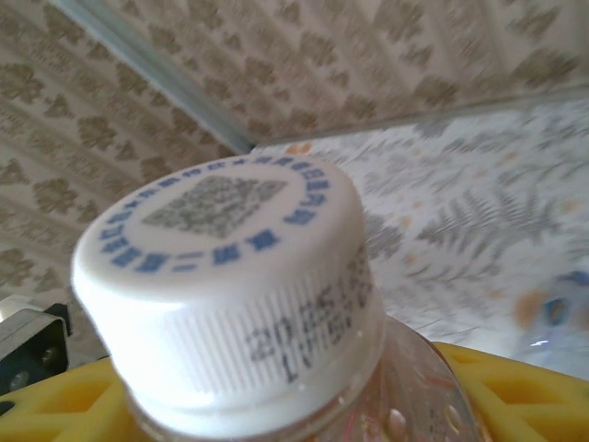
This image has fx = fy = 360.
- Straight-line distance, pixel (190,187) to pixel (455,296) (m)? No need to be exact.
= 0.41
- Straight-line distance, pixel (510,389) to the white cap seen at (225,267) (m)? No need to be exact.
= 0.06
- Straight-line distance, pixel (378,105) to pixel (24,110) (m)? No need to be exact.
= 0.61
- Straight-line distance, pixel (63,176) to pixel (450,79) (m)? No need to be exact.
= 0.68
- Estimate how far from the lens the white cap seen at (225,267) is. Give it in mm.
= 49
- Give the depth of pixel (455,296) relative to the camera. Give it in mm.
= 412
